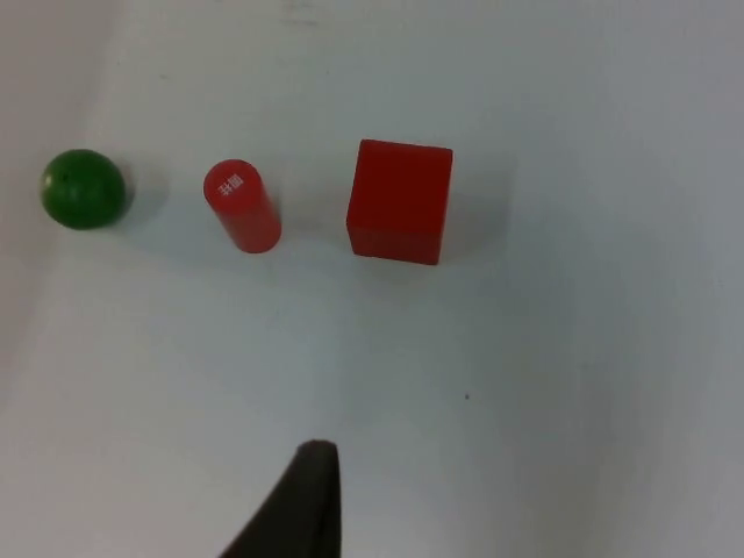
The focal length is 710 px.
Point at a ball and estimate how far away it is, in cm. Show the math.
Pixel: (81, 190)
Endpoints: (84, 149), (84, 229)
Apparent size = 229 - 149 = 80 px
Real size ~ 4.3 cm
Distance from the camera = focal length * real size / apparent size = 710 * 4.3 / 80 = 38.2 cm
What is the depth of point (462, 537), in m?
0.349
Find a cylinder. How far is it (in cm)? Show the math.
Pixel: (241, 206)
Endpoints: (219, 218), (268, 194)
Apparent size = sqrt((268 - 219)**2 + (218 - 194)**2) = 55 px
Real size ~ 2.7 cm
Distance from the camera = focal length * real size / apparent size = 710 * 2.7 / 55 = 34.9 cm
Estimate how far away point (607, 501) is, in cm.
35.0
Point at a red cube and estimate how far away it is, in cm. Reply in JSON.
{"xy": [401, 201], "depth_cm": 35.0}
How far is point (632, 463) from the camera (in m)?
0.354
